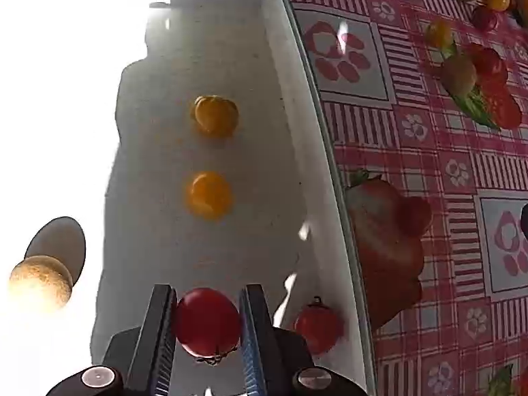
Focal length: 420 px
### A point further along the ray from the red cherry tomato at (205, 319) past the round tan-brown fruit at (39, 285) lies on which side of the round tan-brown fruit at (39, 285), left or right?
left

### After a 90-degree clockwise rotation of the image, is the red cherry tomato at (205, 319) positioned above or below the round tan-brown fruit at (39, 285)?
below

